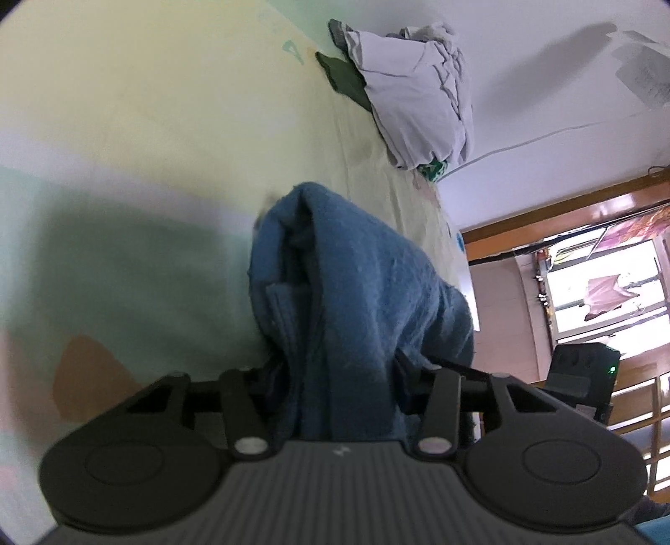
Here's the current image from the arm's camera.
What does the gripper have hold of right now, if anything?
The gripper is closed around a folded blue cloth.
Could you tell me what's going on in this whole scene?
A black gripper is handling a folded blue cloth on a surface covered with a pale, pastel-patterned fabric. A light greyish pile of folded fabric sits further along, near a white wall. Beyond that, a bright window with bars can be seen, and the whole view is tilted.
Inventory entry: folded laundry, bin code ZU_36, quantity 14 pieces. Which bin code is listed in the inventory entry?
ZU_36
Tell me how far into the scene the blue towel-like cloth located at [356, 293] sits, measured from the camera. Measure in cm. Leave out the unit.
12.2
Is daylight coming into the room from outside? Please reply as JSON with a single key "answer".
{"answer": "yes"}
